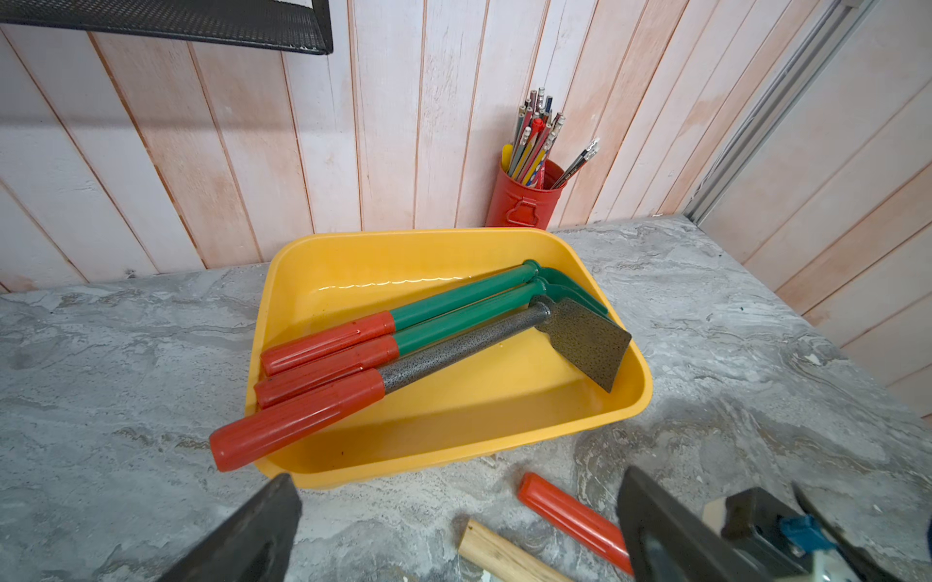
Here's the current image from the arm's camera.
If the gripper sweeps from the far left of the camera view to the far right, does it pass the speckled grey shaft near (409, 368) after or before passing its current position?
before

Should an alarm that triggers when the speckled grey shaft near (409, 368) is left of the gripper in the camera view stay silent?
no

